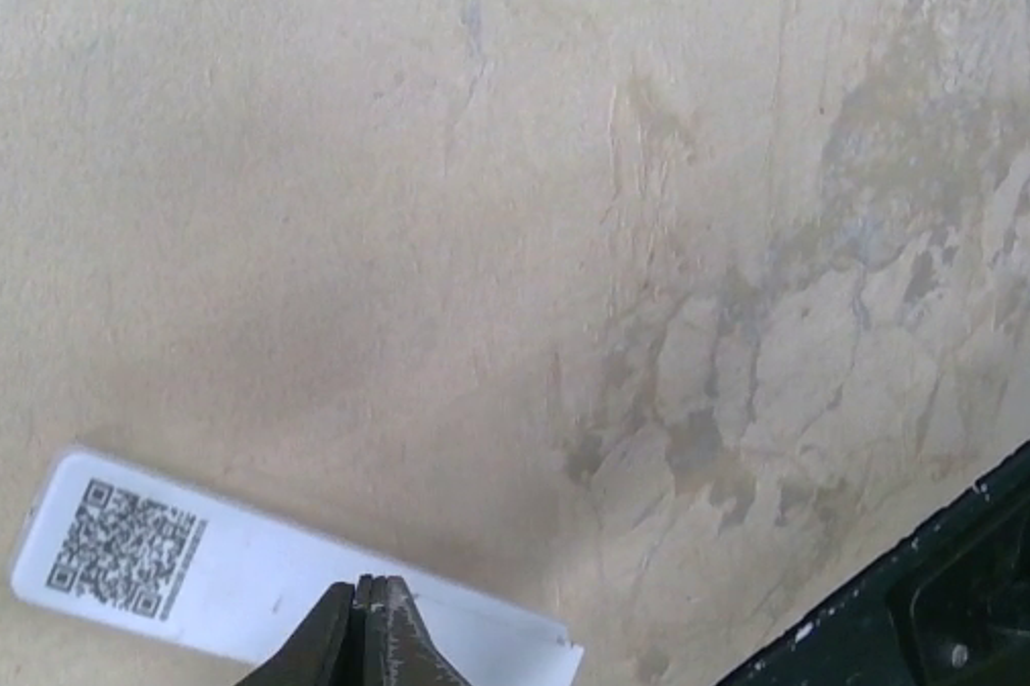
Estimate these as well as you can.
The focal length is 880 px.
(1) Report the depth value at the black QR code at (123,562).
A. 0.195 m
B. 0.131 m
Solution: A
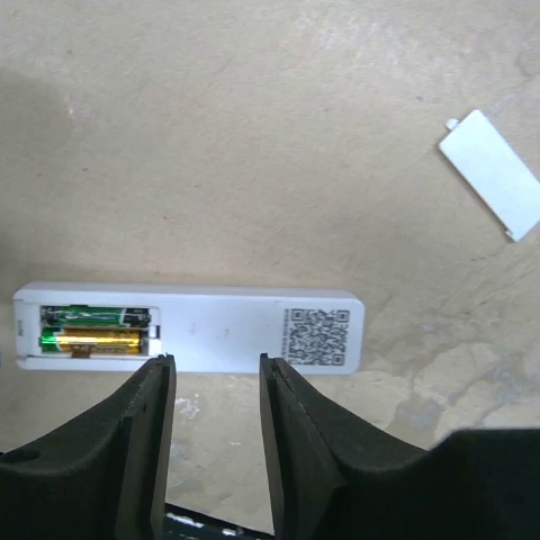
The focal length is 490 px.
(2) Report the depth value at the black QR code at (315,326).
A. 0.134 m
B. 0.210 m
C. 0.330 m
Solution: B
